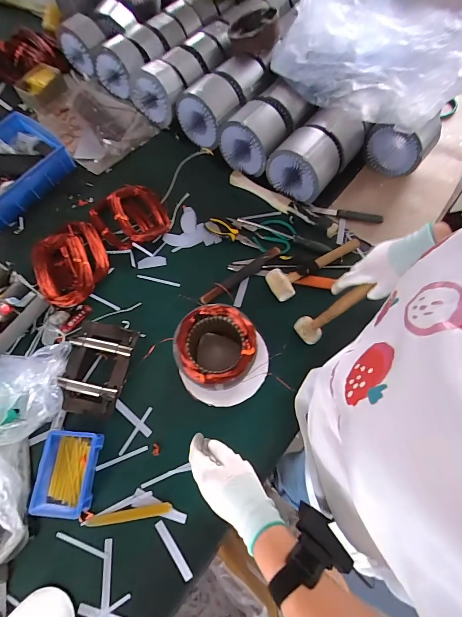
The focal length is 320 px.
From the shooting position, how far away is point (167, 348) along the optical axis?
2.366ft

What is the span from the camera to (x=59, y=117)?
107.4 centimetres

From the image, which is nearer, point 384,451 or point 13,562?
point 384,451

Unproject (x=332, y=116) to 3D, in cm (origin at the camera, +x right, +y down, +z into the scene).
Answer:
(25.5, -48.0, 81.1)

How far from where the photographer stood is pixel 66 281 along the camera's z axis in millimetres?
831

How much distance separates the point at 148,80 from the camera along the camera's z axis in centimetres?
90.2

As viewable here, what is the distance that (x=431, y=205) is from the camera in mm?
880

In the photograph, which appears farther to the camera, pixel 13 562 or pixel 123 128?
pixel 123 128

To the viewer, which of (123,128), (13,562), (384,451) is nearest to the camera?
(384,451)

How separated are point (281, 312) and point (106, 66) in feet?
3.071

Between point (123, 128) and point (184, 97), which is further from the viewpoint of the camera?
point (123, 128)

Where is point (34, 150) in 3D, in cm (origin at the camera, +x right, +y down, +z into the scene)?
(-57.6, -46.1, 95.1)

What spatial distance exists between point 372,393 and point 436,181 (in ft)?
2.887

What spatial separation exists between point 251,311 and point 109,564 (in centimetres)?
58.2

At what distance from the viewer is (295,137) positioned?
78.1 centimetres

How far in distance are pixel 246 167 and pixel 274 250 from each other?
0.265m

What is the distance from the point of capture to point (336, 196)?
0.915 meters

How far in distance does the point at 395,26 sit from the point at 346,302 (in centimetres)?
68.4

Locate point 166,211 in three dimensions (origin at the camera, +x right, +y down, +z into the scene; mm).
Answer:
(-182, -272, 911)

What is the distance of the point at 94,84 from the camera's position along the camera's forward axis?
1074mm

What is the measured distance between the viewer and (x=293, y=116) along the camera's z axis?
861mm

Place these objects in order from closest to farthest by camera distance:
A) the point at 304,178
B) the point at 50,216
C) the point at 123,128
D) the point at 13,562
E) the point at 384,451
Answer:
the point at 384,451 → the point at 13,562 → the point at 304,178 → the point at 50,216 → the point at 123,128

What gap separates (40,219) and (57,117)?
437 millimetres
